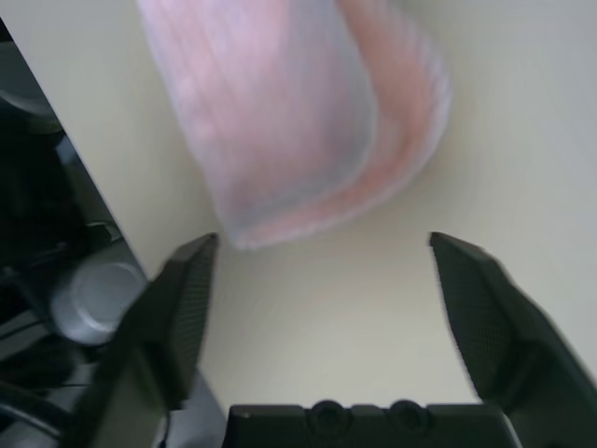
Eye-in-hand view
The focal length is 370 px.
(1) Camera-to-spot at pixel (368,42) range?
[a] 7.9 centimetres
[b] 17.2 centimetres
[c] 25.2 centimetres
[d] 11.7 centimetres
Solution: [b]
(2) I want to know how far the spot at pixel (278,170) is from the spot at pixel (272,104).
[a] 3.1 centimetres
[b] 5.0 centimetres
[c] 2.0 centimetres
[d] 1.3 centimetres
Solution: [a]
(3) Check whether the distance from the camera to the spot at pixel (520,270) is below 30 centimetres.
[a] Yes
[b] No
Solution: [a]
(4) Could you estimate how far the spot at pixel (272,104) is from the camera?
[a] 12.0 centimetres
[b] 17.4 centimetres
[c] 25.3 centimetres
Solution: [b]
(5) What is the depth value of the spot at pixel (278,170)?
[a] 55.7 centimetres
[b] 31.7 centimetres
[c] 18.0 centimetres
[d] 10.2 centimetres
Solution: [c]
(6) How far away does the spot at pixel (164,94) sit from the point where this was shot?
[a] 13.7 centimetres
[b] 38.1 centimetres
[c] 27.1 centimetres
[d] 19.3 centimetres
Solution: [d]
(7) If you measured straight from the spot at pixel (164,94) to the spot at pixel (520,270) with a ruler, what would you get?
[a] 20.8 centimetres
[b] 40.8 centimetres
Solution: [a]
